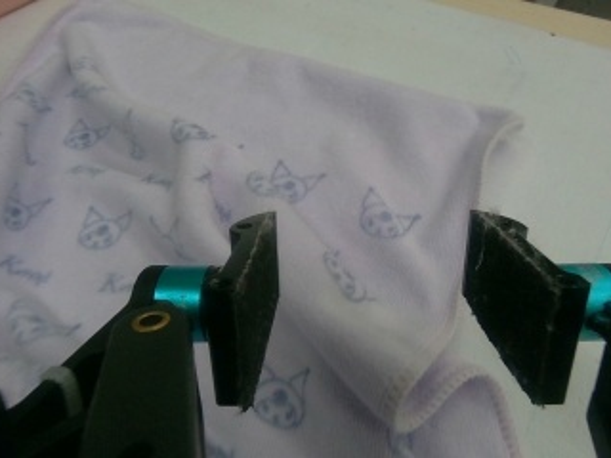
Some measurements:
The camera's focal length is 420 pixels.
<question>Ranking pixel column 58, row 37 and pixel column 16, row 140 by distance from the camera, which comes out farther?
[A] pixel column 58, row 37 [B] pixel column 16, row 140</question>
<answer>A</answer>
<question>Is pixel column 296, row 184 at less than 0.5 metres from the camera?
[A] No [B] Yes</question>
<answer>B</answer>
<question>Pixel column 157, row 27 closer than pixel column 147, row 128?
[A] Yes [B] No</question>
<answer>B</answer>
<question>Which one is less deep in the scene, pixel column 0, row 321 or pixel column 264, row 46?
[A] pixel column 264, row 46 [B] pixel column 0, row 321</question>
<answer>B</answer>
